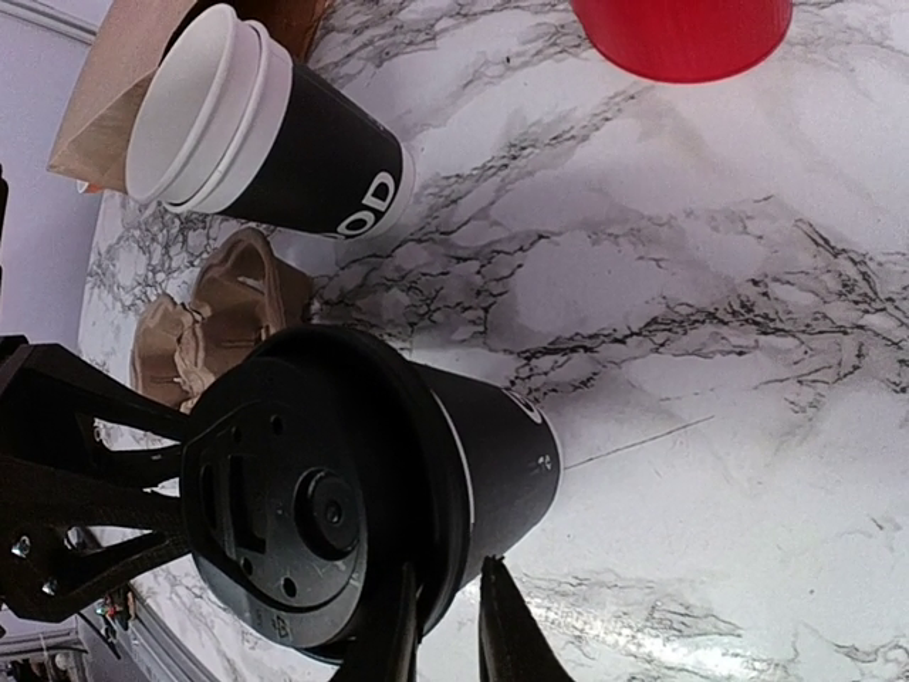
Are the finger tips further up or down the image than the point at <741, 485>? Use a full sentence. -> In the image, the finger tips appear further down.
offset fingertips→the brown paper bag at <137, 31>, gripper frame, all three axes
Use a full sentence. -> The fingertips will meet the brown paper bag at <137, 31> after a gripper-frame move of 24.0 cm to the left, 18.0 cm up and 29.8 cm forward.
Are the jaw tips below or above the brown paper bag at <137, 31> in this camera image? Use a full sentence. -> In the camera image, the jaw tips are below the brown paper bag at <137, 31>.
